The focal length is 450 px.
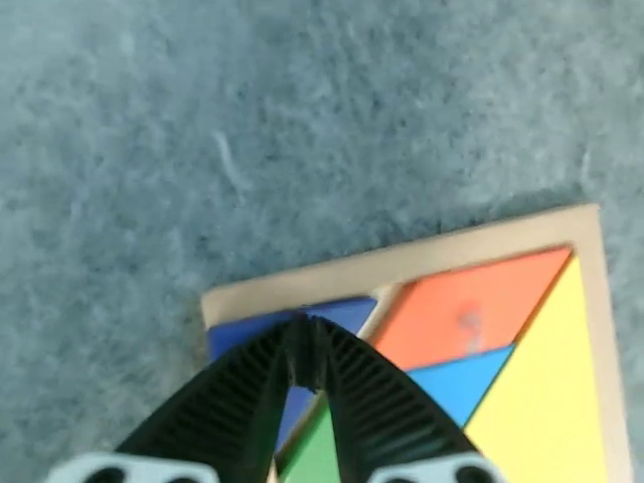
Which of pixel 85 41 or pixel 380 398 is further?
pixel 85 41

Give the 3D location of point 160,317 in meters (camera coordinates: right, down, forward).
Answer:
(-0.049, 0.022, 0.130)

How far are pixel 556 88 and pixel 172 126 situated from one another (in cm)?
11.6

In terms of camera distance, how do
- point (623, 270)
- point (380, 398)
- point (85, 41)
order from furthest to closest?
point (623, 270) → point (85, 41) → point (380, 398)

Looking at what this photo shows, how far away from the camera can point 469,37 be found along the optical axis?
0.135m

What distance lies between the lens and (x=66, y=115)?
12.0 cm

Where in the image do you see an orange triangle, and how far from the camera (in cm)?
(468, 313), 13.5 cm

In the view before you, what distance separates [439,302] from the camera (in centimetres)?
13.3

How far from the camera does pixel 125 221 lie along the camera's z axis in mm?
125

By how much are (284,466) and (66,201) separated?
3.76 inches

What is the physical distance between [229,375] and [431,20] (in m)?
0.112

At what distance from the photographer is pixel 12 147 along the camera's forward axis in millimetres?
119

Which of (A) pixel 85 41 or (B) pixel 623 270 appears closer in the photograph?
(A) pixel 85 41

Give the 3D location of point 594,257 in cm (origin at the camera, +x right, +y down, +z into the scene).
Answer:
(8.1, 0.5, 14.1)

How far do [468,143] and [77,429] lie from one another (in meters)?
0.142

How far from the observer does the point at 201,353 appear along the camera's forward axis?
13.4 cm

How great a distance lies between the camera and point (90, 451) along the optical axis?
131mm

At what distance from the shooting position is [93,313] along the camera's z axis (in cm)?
12.7
